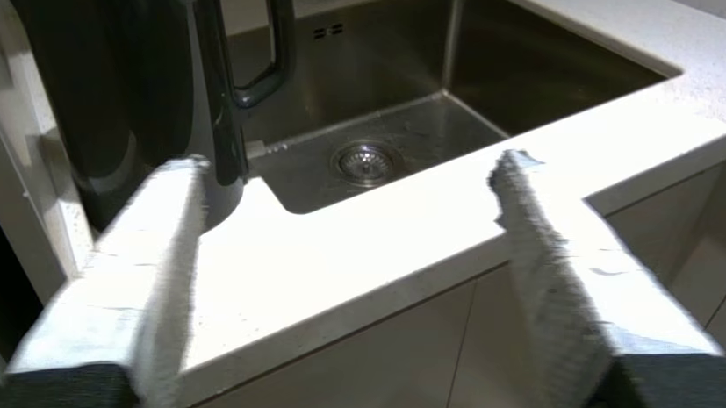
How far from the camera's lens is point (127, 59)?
0.342 m

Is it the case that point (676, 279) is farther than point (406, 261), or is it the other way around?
point (676, 279)

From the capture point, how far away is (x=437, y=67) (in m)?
1.016

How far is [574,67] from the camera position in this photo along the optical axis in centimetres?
81.6

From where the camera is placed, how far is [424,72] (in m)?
1.006

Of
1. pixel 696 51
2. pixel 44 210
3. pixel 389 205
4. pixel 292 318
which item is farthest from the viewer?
pixel 696 51

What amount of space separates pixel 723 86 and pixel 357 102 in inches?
19.91

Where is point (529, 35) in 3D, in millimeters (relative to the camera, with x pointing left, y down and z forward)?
(-240, -247, 859)

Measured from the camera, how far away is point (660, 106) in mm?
619

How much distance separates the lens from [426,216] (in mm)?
486

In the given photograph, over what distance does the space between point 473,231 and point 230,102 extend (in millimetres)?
220

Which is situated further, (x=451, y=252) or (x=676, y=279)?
(x=676, y=279)

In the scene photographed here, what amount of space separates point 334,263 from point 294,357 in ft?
0.254

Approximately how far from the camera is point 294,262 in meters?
0.442

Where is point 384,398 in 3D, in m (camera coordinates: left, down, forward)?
(-0.019, 0.194, 0.569)

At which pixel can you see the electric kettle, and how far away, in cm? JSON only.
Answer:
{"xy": [132, 47], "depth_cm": 33.8}

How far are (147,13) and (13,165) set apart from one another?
0.133 m

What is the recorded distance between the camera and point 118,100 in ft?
1.172
